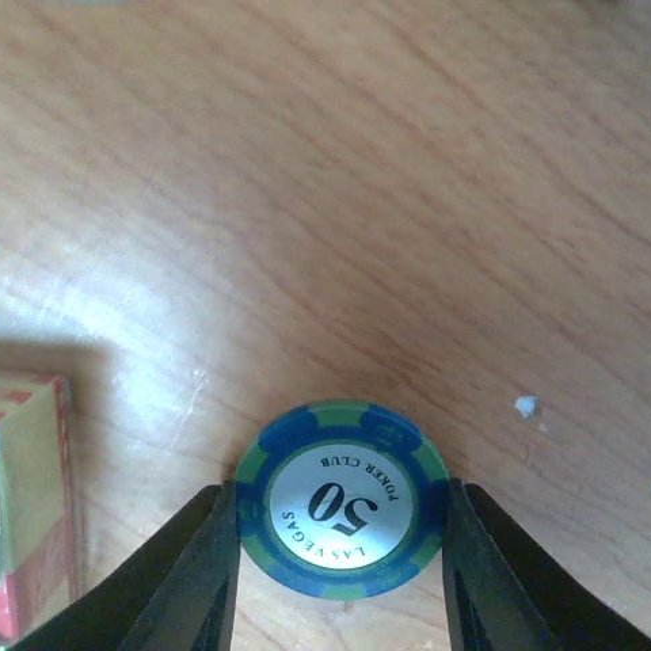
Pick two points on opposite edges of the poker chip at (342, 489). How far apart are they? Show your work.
Actual span ~ 3.6 cm
Edge pixels: (342, 400), (342, 600)
Span in the image = 600 - 400 = 200 px
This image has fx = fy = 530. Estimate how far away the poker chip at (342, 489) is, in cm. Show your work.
Depth = focal length * actual span / span in the image = 530 * 3.6 / 200 = 9.5 cm
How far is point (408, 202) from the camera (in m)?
0.08
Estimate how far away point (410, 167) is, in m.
0.08
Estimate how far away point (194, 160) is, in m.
0.08
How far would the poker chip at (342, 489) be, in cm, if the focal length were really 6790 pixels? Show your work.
Depth = focal length * actual span / span in the image = 6790 * 3.6 / 200 = 122.2 cm
